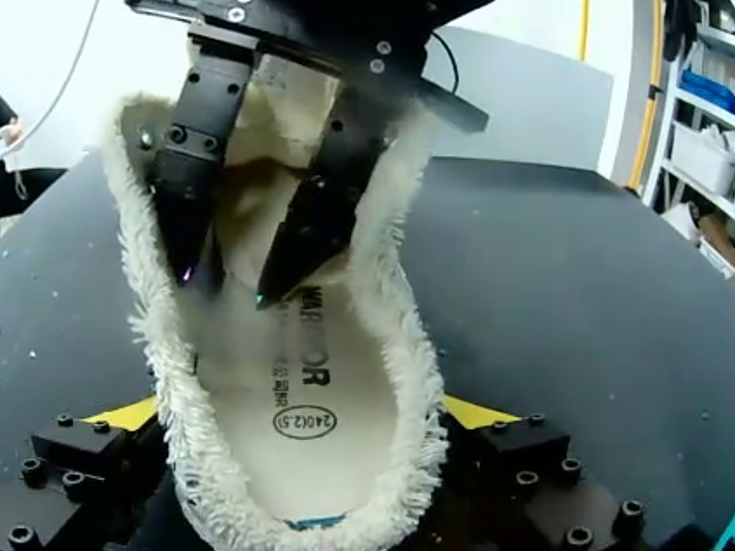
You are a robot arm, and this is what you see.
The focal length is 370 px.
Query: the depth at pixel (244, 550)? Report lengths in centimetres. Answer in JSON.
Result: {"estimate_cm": 5.7}
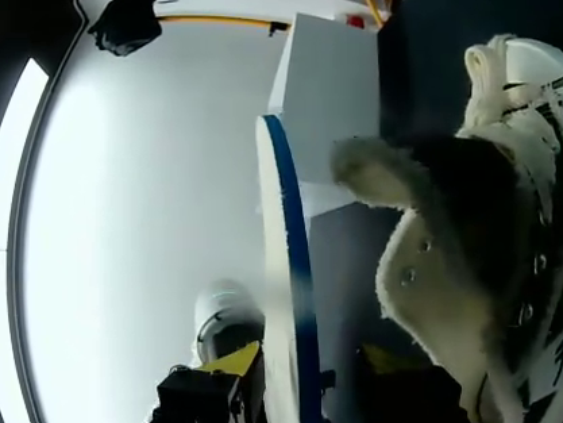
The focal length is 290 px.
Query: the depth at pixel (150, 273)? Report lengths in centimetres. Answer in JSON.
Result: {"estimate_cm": 145.2}
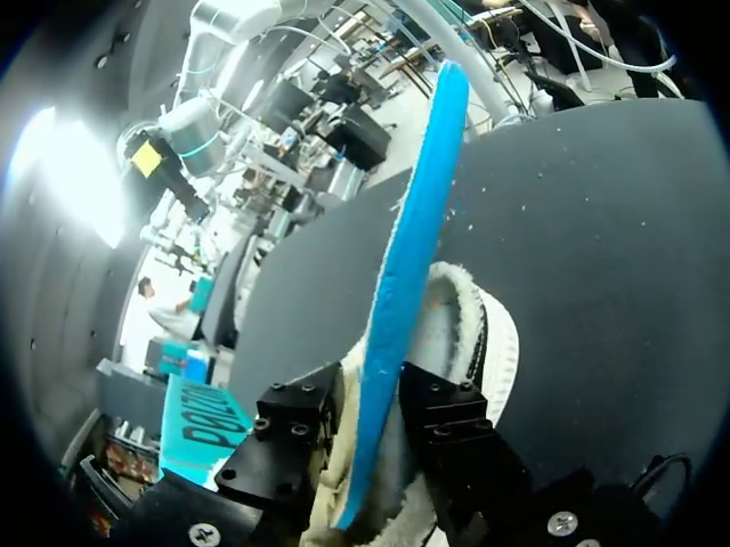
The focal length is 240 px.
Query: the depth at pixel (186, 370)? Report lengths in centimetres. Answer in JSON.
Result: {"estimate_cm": 95.1}
